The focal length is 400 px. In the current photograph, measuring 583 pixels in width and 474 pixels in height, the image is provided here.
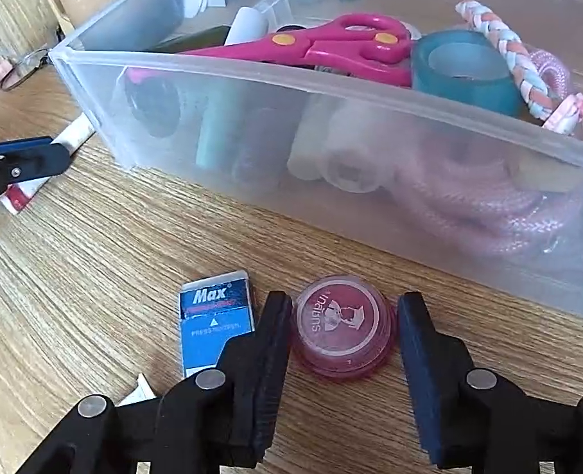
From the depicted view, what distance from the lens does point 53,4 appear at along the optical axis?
0.914ft

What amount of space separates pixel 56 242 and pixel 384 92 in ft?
0.593

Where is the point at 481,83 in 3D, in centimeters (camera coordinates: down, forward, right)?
(-4.6, 10.2, 5.6)

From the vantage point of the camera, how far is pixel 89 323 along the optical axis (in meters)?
0.152

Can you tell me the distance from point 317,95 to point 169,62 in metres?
0.050

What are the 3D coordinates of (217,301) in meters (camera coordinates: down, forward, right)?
(0.023, 0.137, -0.026)

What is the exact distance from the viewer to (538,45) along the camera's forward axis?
0.172m

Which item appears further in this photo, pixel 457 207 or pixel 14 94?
pixel 14 94

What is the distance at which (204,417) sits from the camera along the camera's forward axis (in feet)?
0.240

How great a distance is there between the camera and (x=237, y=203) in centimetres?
17.0

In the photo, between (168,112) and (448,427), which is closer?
(448,427)

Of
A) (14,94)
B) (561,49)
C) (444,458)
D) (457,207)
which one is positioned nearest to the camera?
(444,458)

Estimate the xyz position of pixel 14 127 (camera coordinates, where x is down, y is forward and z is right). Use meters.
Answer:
(-0.086, 0.271, -0.242)

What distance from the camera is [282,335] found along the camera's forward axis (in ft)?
0.349

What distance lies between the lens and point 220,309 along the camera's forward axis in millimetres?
135

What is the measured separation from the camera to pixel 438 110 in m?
0.073

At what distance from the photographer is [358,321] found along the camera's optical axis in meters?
0.117

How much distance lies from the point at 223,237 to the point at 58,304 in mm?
88

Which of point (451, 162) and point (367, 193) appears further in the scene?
point (367, 193)

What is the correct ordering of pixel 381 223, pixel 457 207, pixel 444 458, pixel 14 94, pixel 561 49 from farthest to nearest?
pixel 14 94 > pixel 561 49 > pixel 381 223 > pixel 457 207 > pixel 444 458

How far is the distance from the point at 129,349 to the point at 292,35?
140 millimetres

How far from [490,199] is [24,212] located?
243 mm
